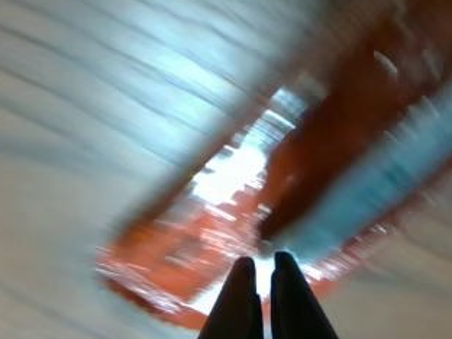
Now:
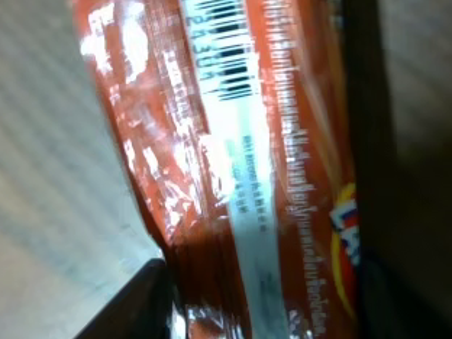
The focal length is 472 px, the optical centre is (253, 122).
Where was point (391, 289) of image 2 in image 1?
on the gripper
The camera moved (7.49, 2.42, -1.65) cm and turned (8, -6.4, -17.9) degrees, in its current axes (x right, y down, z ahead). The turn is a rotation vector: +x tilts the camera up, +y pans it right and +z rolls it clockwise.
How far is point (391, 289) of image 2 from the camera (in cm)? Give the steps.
Match in image 1: it moves with the camera, so can't triangulate
Depth by eye ~ 7.7 cm
